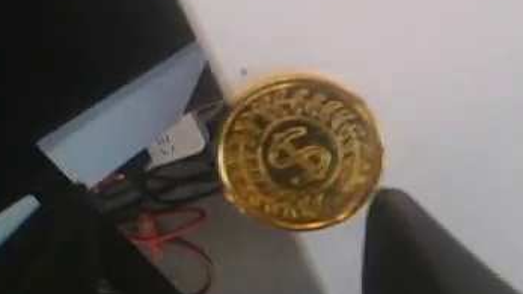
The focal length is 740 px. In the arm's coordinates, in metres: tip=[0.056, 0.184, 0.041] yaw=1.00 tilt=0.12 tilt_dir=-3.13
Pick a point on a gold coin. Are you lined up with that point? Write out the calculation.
Gold coin: at (299, 153)
Where the gripper would land: (237, 191)
Error right in the picture ~ 0.012 m
Error up in the picture ~ 0.009 m
Picture right, in the arm's axes = (cos(yaw), sin(yaw)) = (cos(1.00), sin(1.00)) = (0.540, 0.841)
Picture up, in the arm's axes = (-sin(yaw), cos(yaw)) = (-0.841, 0.540)
Move = error right * picture right + error up * picture up = 0.012 * (0.540, 0.841) + 0.009 * (-0.841, 0.540) = (-0.001, 0.015) m
New position = tip + move = (0.056, 0.184) + (-0.001, 0.015) = (0.055, 0.199) m
Length of the move = sqrt((-0.001)**2 + 0.015**2) = 0.015 m
Lined up (within 0.02 m)? 0.015 < 0.02, so yes
